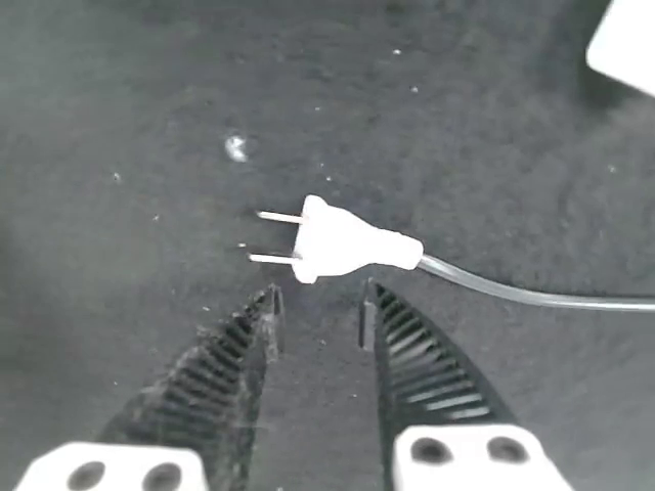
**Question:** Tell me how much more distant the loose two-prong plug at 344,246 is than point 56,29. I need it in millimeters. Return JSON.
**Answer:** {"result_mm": 32}

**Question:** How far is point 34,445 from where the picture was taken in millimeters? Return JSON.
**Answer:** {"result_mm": 170}

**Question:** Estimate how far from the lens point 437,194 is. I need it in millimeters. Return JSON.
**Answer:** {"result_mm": 144}

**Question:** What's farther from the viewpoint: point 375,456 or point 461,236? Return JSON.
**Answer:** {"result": "point 375,456"}

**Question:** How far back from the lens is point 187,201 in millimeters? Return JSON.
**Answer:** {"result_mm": 132}

